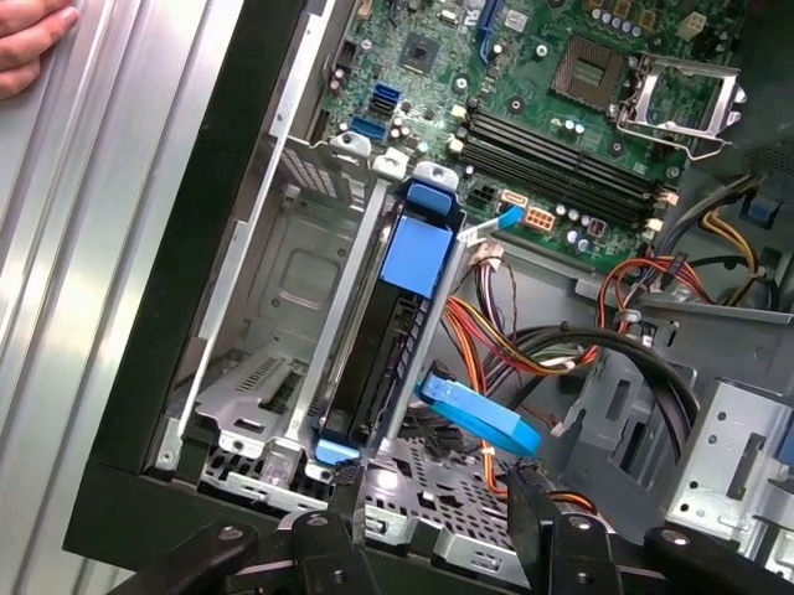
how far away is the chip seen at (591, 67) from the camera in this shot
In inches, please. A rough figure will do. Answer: 13 inches
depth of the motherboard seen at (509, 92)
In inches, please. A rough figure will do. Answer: 13 inches
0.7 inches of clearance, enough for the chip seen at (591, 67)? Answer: No
